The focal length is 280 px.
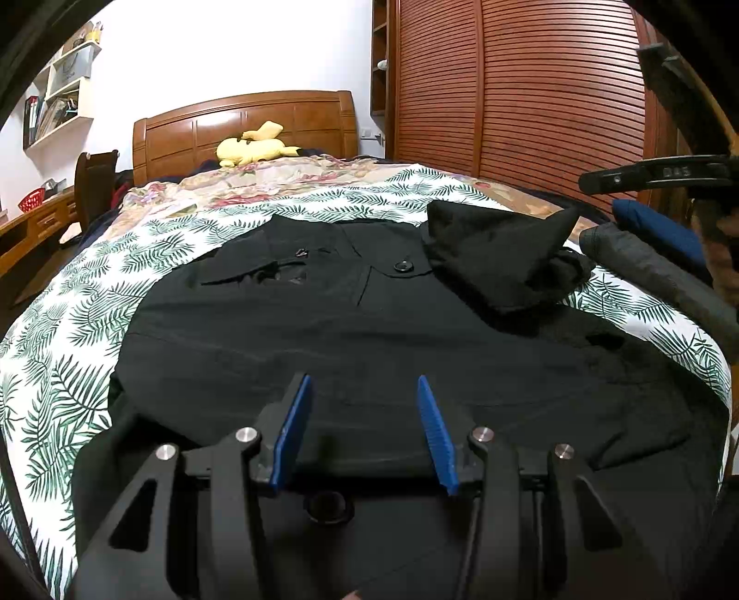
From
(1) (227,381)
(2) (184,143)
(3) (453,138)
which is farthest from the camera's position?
(2) (184,143)

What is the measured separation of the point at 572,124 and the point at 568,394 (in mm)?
862

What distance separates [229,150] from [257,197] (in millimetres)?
739

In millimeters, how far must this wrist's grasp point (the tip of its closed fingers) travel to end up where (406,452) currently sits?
42

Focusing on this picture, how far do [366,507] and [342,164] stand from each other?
1.521 metres

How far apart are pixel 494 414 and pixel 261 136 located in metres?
1.677

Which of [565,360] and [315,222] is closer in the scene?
[565,360]

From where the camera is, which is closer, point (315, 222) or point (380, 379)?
point (380, 379)

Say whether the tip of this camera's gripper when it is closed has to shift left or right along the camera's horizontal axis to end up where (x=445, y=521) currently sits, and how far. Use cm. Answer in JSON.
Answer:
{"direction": "right", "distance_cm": 3.7}

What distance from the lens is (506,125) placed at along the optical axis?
30.23 inches

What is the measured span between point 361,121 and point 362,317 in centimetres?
196.4

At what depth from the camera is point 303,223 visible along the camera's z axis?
1.438ft

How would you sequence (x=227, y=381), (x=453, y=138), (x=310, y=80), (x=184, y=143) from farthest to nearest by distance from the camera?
(x=310, y=80), (x=184, y=143), (x=453, y=138), (x=227, y=381)

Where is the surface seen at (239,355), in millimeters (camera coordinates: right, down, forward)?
(-93, 34, 188)

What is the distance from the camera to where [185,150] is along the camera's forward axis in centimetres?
120.2

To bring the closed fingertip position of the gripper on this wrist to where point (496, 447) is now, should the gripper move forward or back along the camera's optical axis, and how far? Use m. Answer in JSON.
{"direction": "back", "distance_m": 0.061}

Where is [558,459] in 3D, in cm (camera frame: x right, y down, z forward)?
(5.7, 4.5, 6.1)

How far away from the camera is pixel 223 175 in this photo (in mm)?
1137

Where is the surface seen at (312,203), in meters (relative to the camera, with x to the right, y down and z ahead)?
(-0.131, -0.247, 0.631)

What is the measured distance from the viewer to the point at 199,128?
1.194 meters

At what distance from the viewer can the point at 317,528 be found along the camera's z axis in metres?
0.102

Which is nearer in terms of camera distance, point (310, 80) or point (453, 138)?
point (453, 138)

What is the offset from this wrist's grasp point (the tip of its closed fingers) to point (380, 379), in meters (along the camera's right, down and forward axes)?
(0.008, 0.011, 0.049)

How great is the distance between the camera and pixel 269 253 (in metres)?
0.360

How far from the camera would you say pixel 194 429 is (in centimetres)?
12.3

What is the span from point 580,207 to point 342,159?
149.3cm

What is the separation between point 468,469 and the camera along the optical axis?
66 millimetres
